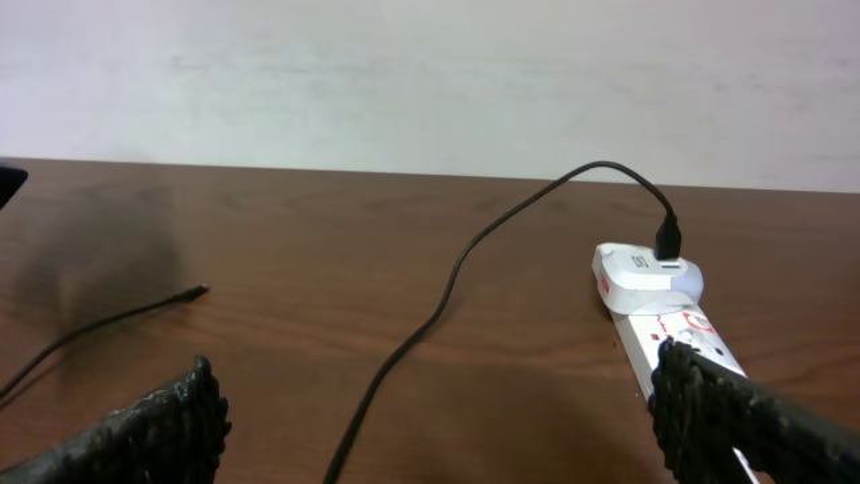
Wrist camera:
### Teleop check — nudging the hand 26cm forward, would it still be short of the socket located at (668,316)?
no

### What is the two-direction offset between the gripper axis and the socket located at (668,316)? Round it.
18cm right, 11cm down

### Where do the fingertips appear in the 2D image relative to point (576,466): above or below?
above

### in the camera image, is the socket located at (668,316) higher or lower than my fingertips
higher

